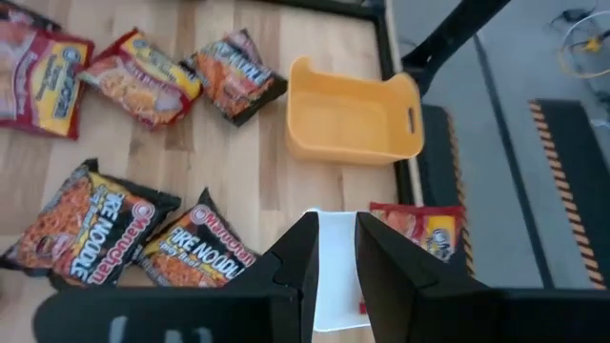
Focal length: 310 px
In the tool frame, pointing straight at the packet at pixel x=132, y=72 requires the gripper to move up.
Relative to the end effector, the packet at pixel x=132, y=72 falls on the left.
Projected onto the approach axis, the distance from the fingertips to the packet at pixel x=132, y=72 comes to 13.3 inches.
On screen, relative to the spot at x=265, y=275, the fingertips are higher.
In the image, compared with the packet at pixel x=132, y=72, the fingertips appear lower.
